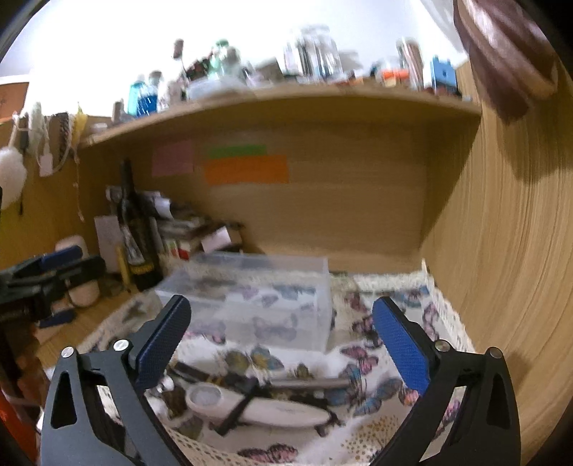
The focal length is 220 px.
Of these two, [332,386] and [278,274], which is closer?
[332,386]

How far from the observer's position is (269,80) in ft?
0.742

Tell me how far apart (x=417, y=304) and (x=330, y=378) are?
23.7 centimetres

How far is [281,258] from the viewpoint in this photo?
0.411 metres

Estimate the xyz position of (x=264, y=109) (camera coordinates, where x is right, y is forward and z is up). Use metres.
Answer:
(-0.026, 0.295, 0.194)

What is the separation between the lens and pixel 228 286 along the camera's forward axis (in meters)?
0.444

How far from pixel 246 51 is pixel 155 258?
0.546 metres

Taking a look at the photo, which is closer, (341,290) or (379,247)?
(341,290)

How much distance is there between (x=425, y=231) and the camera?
1.366 ft

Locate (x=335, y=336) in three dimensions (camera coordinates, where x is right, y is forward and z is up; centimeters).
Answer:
(8.1, 30.0, -14.6)

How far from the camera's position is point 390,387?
19.7 centimetres

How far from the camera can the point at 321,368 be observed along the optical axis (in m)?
0.247

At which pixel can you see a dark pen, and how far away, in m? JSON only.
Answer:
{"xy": [308, 384], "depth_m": 0.215}

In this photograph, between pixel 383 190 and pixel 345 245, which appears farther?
pixel 345 245

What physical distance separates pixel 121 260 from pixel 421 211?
2.338 feet

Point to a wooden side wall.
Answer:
(501, 269)

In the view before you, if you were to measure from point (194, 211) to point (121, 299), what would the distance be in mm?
294

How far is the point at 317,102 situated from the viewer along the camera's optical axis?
0.850ft

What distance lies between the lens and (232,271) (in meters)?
0.456
